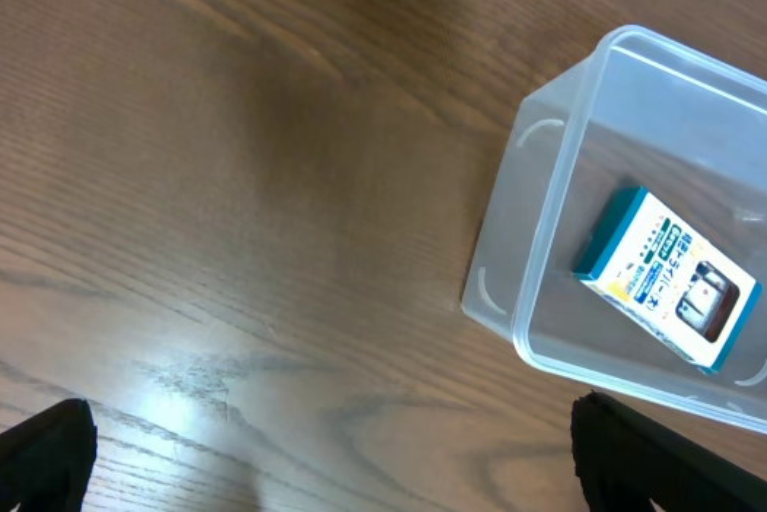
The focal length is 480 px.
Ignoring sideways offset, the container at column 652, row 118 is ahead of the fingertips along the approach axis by 0.264 metres.
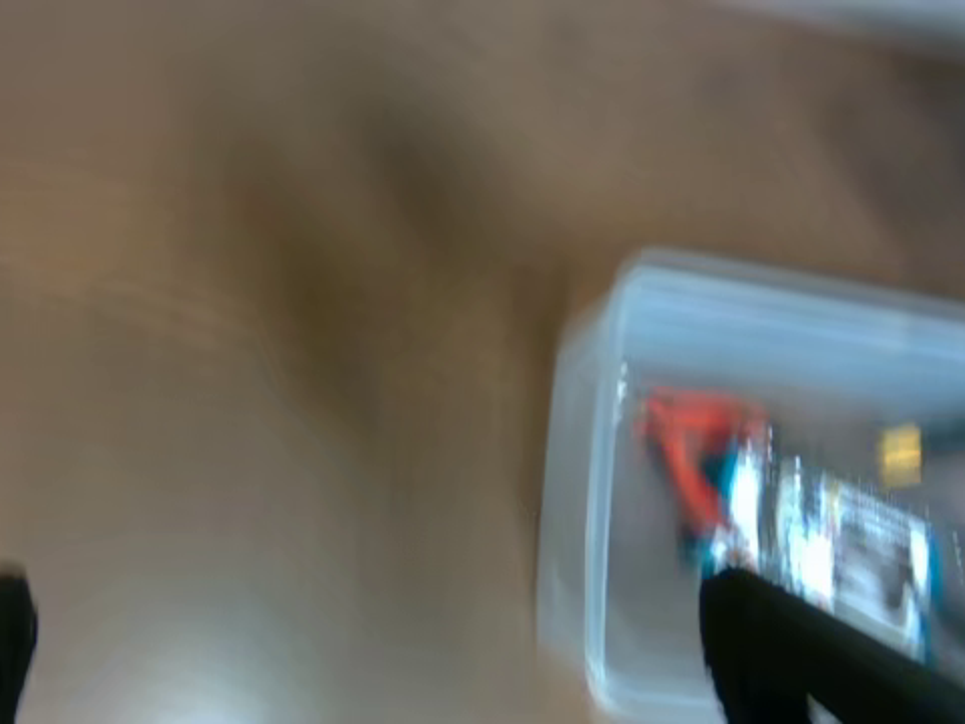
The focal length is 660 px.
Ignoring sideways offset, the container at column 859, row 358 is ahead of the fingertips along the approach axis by 0.214 metres.
